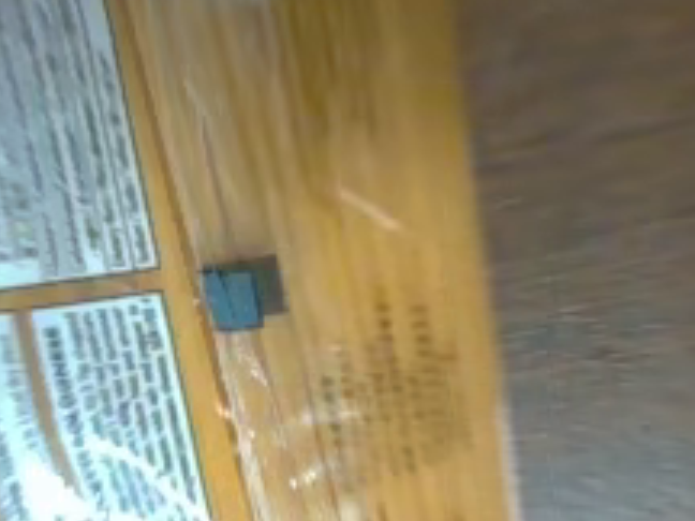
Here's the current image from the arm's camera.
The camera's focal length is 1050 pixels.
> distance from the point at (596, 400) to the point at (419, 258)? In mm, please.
The distance is about 53 millimeters.
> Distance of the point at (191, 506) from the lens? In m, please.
Roughly 0.14 meters from the viewpoint.
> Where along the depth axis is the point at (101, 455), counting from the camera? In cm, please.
Its depth is about 14 centimeters.
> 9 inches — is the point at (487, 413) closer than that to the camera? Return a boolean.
True
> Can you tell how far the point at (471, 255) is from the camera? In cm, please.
Estimated at 15 centimeters.
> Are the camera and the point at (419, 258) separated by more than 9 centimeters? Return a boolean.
True
